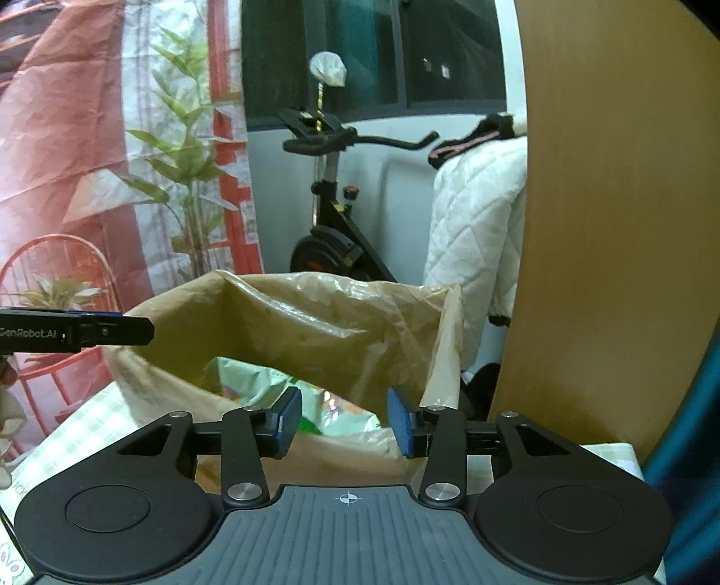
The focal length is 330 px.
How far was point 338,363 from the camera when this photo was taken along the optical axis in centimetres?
37.6

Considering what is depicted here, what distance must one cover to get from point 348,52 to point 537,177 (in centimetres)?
162.3

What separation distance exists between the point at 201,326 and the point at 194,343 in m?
0.022

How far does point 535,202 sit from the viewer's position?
380mm

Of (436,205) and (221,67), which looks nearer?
(436,205)

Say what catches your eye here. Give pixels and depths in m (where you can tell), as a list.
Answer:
- bin (315, 315): 0.370 m
- pale green snack bag (252, 383)

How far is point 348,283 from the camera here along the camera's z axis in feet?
1.135

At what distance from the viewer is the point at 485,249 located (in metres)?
0.590

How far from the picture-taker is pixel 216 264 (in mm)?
1048

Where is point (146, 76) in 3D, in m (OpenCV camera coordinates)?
(-0.589, -0.690, 0.674)

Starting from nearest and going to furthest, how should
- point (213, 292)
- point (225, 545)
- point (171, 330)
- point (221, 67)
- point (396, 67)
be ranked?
point (225, 545) → point (171, 330) → point (213, 292) → point (221, 67) → point (396, 67)

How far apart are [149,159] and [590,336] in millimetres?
1113

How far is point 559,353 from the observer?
0.422 m

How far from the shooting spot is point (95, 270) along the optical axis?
77.1 cm

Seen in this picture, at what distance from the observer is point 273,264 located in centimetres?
159.1

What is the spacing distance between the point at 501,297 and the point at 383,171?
3.003 ft

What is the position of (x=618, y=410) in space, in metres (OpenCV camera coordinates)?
(0.407, 0.150, 0.362)

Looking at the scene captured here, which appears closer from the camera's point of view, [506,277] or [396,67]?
[506,277]
